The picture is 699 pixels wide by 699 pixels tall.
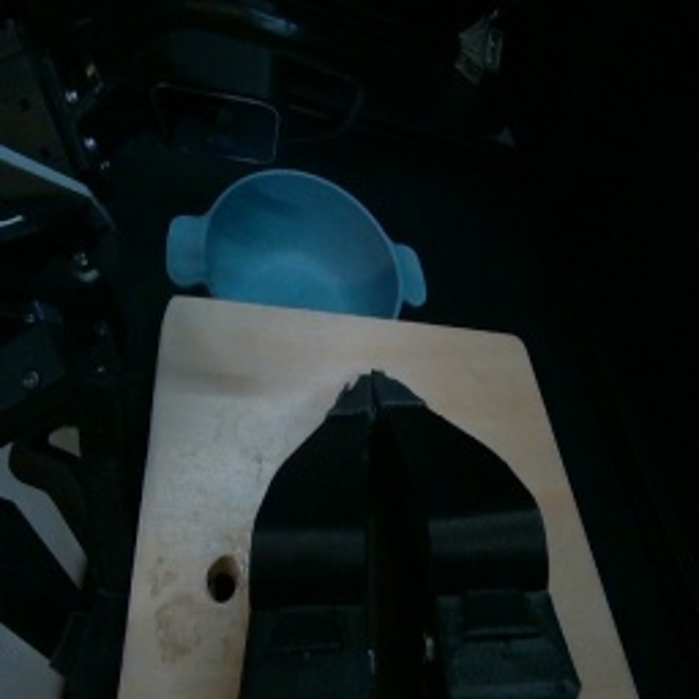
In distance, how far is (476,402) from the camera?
0.647 ft

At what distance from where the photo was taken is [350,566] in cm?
7.1

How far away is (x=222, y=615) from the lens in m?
0.126

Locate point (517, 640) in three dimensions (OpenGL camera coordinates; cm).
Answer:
(2.7, -3.5, -6.8)

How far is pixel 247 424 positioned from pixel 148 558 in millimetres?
46

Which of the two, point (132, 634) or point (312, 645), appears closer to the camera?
point (312, 645)

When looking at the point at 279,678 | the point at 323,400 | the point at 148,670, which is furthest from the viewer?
the point at 323,400

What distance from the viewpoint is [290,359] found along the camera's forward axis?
178 mm

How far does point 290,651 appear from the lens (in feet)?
0.223

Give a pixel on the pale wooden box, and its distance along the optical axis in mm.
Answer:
(274, 440), 159 mm

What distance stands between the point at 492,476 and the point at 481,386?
0.413 feet

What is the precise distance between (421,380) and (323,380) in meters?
0.047

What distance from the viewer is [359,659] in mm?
67

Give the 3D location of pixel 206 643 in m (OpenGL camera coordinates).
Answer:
(-0.040, -0.063, -0.122)

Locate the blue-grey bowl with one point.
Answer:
[285,241]

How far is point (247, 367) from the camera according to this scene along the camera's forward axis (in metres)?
0.170

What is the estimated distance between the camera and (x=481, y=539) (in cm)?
7.2

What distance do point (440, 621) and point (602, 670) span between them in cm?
12.6
